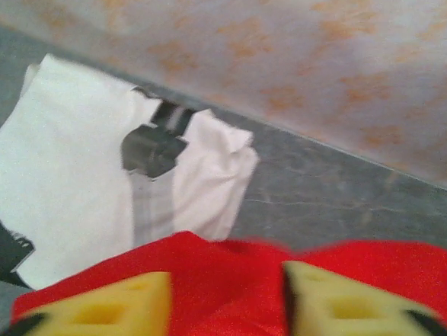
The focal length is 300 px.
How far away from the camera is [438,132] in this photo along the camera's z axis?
36.4 centimetres

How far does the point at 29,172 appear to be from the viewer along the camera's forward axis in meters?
0.26

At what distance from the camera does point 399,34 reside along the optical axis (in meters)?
0.27

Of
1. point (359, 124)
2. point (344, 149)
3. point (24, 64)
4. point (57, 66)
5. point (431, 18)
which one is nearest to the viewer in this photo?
point (431, 18)

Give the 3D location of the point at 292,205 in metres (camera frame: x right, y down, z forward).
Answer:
(0.084, 0.046, 0.364)

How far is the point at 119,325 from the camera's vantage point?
6.1cm

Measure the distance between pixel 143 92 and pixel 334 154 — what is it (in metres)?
0.26

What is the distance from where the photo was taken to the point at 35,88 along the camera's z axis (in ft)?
0.92

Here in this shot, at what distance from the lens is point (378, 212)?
396 millimetres

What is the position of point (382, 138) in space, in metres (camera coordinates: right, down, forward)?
(0.210, -0.039, 0.397)

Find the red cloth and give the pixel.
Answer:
(376, 274)

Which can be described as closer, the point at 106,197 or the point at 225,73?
the point at 106,197

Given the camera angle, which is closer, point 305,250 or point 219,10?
point 219,10

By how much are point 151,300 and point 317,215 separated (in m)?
0.33

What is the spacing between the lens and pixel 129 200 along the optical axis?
288mm

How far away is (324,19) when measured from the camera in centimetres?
26.7

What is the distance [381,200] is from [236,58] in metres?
0.27

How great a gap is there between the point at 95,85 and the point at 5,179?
119 millimetres
